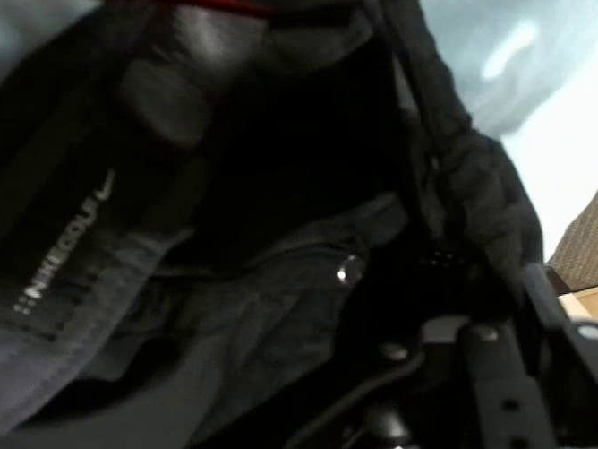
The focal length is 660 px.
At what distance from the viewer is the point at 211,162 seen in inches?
5.85

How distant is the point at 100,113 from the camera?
5.37 inches

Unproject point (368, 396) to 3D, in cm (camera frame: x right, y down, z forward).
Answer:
(1.2, 2.9, 10.8)

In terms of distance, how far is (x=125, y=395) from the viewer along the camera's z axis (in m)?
0.151

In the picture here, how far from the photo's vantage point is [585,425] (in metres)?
0.111

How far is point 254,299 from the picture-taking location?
15.3cm

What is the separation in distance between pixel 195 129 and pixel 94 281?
3.8cm

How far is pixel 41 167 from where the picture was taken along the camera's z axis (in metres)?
0.134

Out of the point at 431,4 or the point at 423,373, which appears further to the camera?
the point at 431,4

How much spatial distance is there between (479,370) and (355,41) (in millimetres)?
76

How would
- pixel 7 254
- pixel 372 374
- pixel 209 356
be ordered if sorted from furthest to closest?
pixel 209 356 > pixel 7 254 > pixel 372 374

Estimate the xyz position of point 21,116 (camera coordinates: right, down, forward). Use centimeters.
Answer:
(-5.3, -2.1, 13.6)

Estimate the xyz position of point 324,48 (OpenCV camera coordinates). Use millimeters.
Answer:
(6, -38, 145)

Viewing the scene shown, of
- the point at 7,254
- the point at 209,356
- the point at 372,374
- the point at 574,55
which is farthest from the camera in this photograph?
the point at 574,55

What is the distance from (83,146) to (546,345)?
0.335 ft

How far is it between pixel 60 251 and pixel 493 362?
0.086 meters

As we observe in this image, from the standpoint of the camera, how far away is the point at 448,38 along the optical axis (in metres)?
0.163

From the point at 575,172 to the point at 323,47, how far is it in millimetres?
119

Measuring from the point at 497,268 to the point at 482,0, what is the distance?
0.067 metres

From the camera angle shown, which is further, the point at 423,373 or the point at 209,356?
the point at 209,356

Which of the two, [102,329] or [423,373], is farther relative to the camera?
[102,329]

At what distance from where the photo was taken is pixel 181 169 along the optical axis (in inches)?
5.69

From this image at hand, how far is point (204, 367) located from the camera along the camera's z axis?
0.154m
